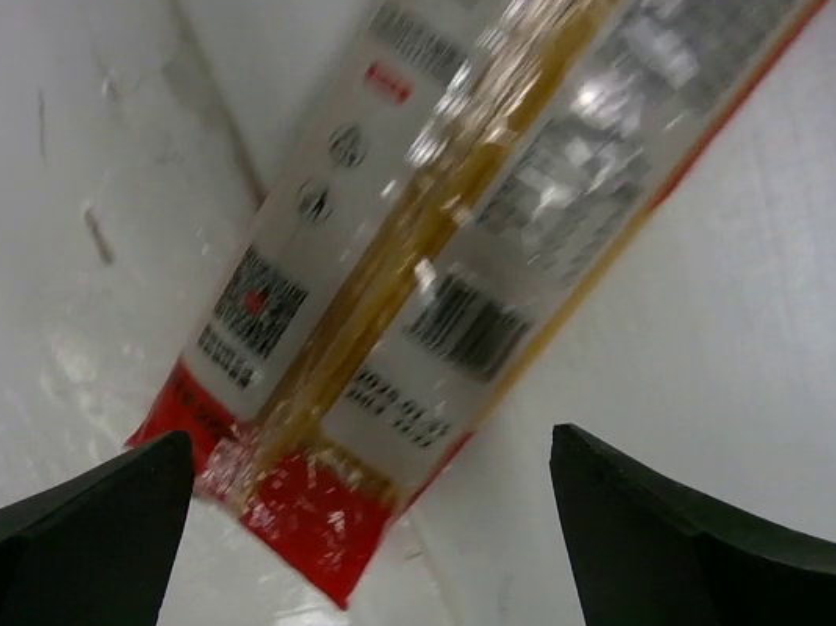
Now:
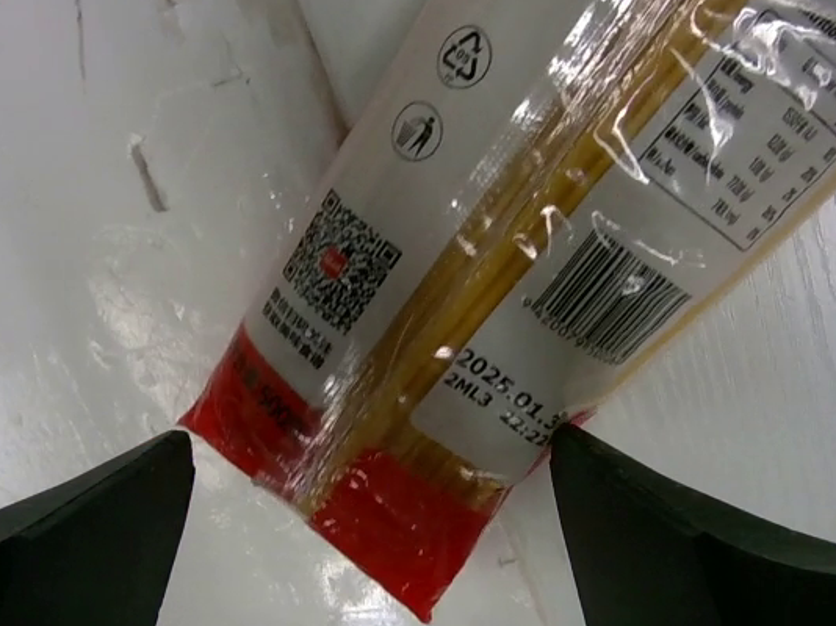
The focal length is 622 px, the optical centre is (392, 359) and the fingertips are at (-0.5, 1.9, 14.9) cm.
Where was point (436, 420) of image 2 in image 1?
[341, 427]
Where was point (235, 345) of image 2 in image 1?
[175, 373]
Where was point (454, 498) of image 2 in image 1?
[363, 495]
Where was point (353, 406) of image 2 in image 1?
[273, 418]
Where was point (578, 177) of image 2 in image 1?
[435, 235]
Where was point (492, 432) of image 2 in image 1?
[387, 436]
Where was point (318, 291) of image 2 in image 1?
[242, 326]
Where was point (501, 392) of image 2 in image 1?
[391, 401]
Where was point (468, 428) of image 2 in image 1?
[368, 433]
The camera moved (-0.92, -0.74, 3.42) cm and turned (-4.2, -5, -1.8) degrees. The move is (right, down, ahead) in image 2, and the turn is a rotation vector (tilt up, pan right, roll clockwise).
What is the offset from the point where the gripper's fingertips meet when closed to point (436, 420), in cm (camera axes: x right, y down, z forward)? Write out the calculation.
Match in image 1: (341, 427)
Lens distortion: small
Without the rotation = (341, 427) rotated by (4.2, 5, 1.8) degrees = (394, 380)
Disparity in x = 394 − 436 = -42 px
Pixels from centre = 394 − 392 = 2 px
Depth = (focal length × move right − pixels from centre × move ahead) ÷ disparity = (622 × (-0.92) − 2 × 3.42) ÷ (-42) = (-572.24 − 6.84) ÷ (-42) = -579.08 ÷ (-42) = 13.8 cm
Right of the camera = (x − centre x) × depth ÷ focal length = (436 − 392) × 13.8 ÷ 622 = 1.0 cm
Down from the camera = (y − centre y) × depth ÷ focal length = (420 − 359) × 13.8 ÷ 622 = 1.4 cm
Offset = (right, down, depth) − fingertips = (1.0, 1.4, 13.8) − (-0.5, 1.9, 14.9) = (1.5, -0.5, -1.1) cm
Is that point where the fingertips would close? maybe
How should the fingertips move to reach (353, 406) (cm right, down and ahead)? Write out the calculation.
Match in image 1: (273, 418)
Lens distortion: small
Without the rotation = (273, 418) rotated by (4.2, 5, 1.8) degrees = (328, 369)
Disparity in y = 369 − 406 = -37 px
Pixels from centre = 369 − 359 = 10 px
Depth = (focal length × move down − pixels from centre × move ahead) ÷ disparity = (622 × (-0.74) − 10 × 3.42) ÷ (-37) = (-460.28 − 34.2) ÷ (-37) = -494.48 ÷ (-37) = 13.4 cm
Right of the camera = (x − centre x) × depth ÷ focal length = (353 − 392) × 13.4 ÷ 622 = -0.8 cm
Down from the camera = (y − centre y) × depth ÷ focal length = (406 − 359) × 13.4 ÷ 622 = 1.0 cm
Offset = (right, down, depth) − fingertips = (-0.8, 1.0, 13.4) − (-0.5, 1.9, 14.9) = (-0.3, -0.9, -1.5) cm
Is that point where the fingertips would close? maybe
